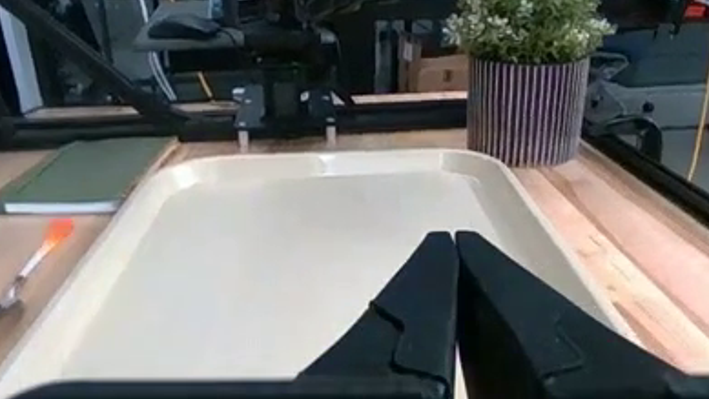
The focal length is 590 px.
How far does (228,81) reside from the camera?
1039 mm

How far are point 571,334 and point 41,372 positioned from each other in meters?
0.374

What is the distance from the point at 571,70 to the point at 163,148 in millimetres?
457

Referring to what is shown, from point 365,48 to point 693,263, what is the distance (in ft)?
2.377

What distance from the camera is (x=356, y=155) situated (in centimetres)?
63.5

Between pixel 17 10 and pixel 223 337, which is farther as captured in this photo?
pixel 17 10

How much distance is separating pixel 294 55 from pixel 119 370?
445mm

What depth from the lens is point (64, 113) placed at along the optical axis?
31.39 inches

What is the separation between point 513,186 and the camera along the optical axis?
0.541 meters

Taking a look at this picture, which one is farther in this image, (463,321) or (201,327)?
(201,327)

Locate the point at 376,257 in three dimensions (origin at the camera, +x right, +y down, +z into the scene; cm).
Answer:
(1.8, 4.5, 47.1)

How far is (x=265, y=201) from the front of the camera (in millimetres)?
571

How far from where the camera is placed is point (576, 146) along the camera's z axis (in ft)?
2.163

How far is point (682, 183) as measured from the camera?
55.7 centimetres

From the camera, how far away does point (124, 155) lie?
26.34 inches

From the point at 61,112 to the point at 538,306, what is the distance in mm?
862

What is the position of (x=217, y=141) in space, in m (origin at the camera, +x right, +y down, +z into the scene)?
(-0.165, -0.072, 0.733)

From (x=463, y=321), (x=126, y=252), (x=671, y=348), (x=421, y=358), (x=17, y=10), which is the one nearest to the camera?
(x=421, y=358)

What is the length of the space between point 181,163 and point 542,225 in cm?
35.6

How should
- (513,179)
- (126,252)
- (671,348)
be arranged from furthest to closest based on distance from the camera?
(513,179), (126,252), (671,348)

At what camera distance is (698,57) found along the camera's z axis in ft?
11.448

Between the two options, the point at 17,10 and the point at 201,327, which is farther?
the point at 17,10

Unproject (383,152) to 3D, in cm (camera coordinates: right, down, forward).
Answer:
(3.3, -5.2, 64.2)
